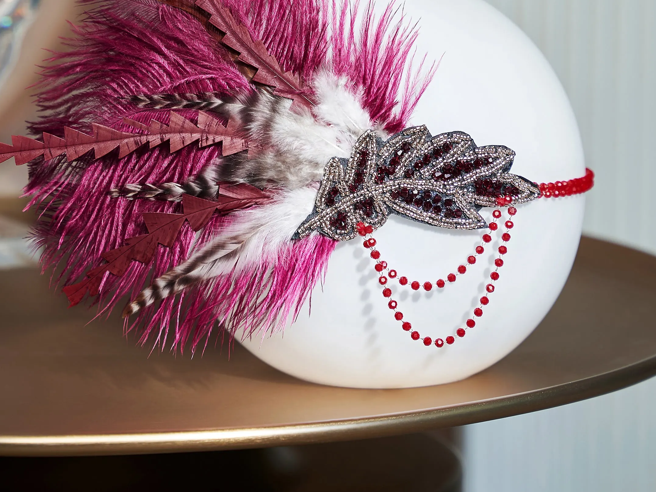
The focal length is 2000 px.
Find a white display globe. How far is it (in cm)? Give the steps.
Pixel: (541, 228)
Endpoints: (392, 385), (509, 23)
Size in the image = √((509 − 392)² + (385 − 23)²) = 380 px
True size ≈ 17.8 cm
Distance = focal length × true size / size in the image = 2000 × 17.8 / 380 = 93.7 cm
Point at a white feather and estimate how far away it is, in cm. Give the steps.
Pixel: (267, 229)
Endpoints: (203, 276), (316, 185)
Size in the image = √((316 − 203)² + (276 − 185)²) = 145 px
True size ≈ 6.6 cm
Distance = focal length × true size / size in the image = 2000 × 6.6 / 145 = 91.0 cm
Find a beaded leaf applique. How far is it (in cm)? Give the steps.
Pixel: (415, 184)
Endpoints: (316, 194), (538, 186)
Size in the image = √((538 − 316)² + (194 − 186)²) = 222 px
True size ≈ 10.2 cm
Distance = focal length × true size / size in the image = 2000 × 10.2 / 222 = 91.9 cm
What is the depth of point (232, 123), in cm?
91.9
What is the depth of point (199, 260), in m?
0.916
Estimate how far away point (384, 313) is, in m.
0.914
